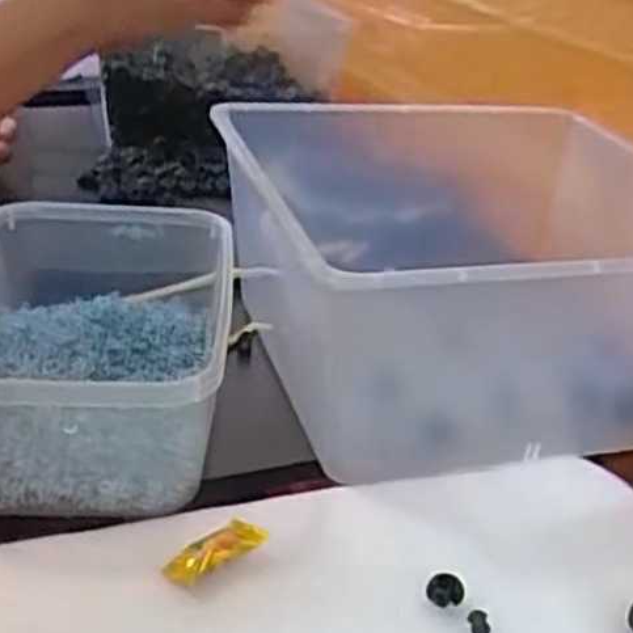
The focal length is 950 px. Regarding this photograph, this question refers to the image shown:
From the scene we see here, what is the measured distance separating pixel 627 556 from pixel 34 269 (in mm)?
472

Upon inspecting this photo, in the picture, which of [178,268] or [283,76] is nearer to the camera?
[178,268]

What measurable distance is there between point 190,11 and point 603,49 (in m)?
0.32

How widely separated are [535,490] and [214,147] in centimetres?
53.7

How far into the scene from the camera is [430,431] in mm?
581

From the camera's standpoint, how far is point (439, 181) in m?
0.84

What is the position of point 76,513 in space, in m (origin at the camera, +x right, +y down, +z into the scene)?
(-0.124, 0.102, 0.496)

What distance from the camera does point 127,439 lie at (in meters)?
0.52

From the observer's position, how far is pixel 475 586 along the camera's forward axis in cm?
45.7

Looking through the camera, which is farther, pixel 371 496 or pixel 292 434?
pixel 292 434

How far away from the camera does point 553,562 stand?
0.47 meters

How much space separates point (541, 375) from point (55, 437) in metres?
0.33

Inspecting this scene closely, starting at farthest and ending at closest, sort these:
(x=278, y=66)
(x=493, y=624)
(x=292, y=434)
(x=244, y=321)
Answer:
(x=278, y=66)
(x=244, y=321)
(x=292, y=434)
(x=493, y=624)

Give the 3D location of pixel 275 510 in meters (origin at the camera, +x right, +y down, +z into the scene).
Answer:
(-0.022, 0.105, 0.513)

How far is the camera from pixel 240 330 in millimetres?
680

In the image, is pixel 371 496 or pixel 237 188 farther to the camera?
pixel 237 188

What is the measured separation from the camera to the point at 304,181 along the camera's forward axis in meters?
0.92

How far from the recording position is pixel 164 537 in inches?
19.03

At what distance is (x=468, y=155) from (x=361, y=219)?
13.8 centimetres

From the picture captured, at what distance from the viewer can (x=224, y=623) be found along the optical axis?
434 mm

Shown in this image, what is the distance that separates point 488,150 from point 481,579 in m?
0.42

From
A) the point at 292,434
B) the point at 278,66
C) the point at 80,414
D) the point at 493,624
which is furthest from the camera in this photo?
the point at 278,66

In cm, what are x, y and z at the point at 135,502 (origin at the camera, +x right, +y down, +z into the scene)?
(-9.4, 9.7, 49.7)
